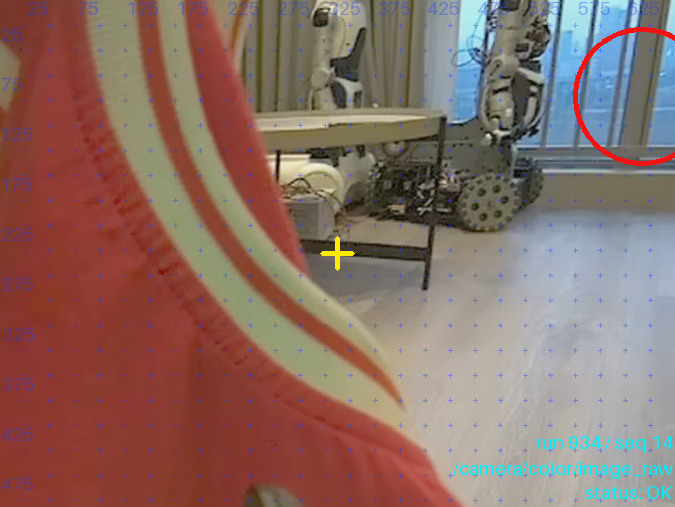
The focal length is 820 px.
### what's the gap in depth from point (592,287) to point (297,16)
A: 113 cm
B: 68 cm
A

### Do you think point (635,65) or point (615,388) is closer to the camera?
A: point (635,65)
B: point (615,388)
B

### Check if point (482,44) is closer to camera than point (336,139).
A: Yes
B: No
B

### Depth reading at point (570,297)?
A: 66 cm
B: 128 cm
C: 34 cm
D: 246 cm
D

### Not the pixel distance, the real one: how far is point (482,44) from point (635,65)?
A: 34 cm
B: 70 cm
B

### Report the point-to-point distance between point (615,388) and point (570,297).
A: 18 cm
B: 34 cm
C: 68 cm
C

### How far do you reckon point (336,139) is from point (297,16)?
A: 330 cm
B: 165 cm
B

